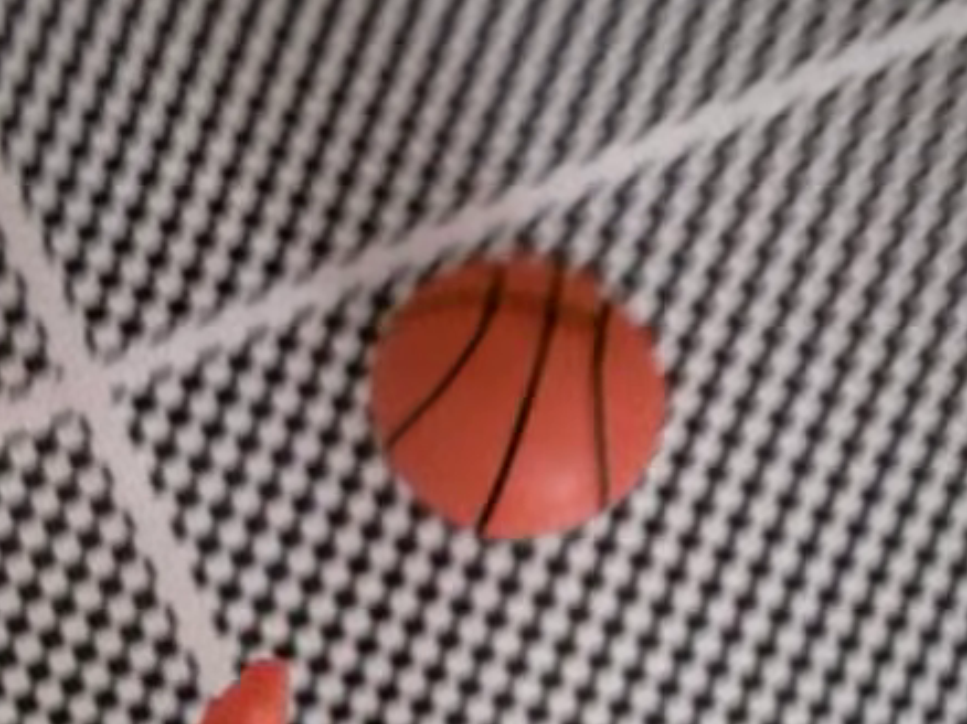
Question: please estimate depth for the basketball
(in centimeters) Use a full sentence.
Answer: The z-distance from the camera to the basketball is 13.8 centimeters.

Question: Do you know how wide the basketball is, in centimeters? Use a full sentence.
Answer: The basketball is approximately 5.4 centimeters in width.

